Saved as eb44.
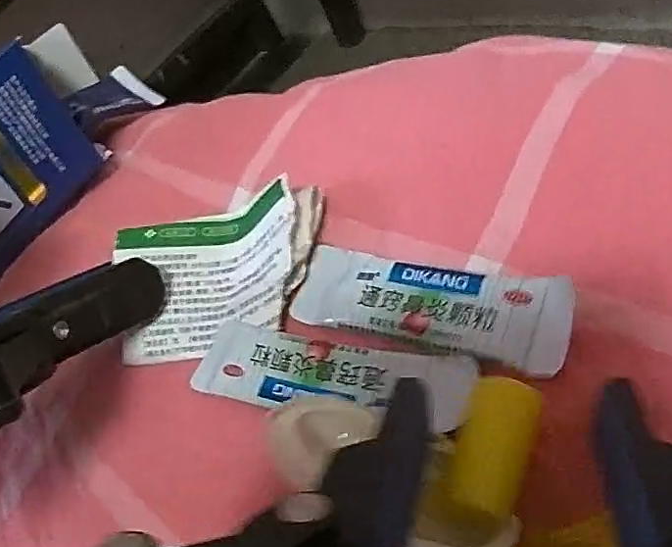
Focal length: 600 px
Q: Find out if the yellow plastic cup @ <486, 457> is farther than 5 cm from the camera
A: Yes
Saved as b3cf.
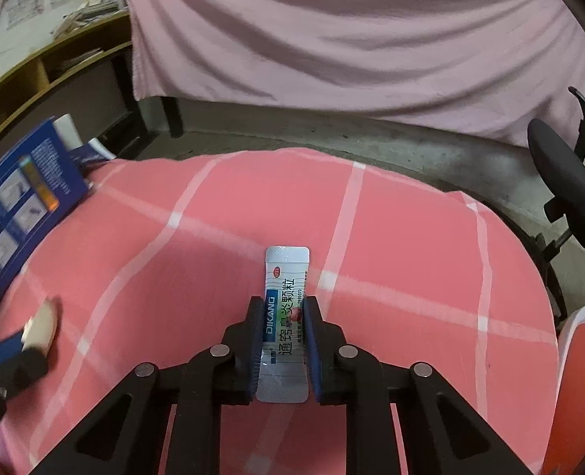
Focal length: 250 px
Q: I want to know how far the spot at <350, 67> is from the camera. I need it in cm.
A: 62.7 cm
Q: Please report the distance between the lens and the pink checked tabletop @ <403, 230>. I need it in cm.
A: 14.4 cm
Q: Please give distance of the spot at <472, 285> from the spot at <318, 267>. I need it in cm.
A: 10.0 cm
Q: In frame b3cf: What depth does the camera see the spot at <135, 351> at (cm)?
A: 9.2 cm
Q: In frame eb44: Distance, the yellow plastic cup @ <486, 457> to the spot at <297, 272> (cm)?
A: 8.5 cm
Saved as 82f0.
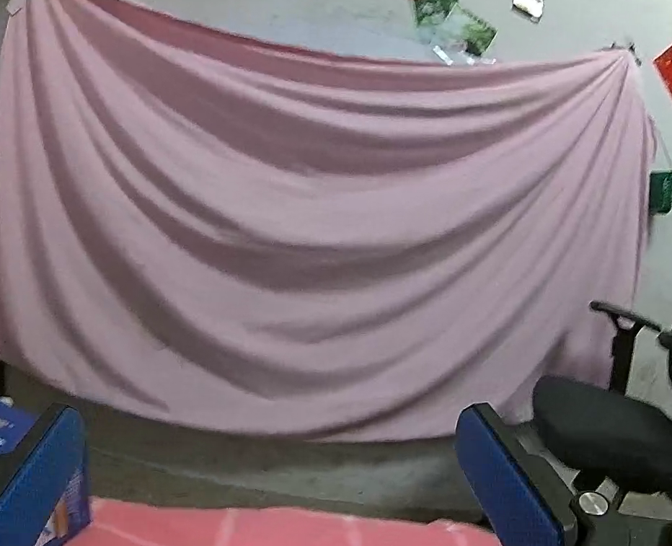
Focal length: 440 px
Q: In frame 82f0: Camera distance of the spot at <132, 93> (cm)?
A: 91.5 cm
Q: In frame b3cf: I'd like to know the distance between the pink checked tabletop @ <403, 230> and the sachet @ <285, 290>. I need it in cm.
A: 8.3 cm
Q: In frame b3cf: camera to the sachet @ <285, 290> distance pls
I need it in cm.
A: 11.7 cm
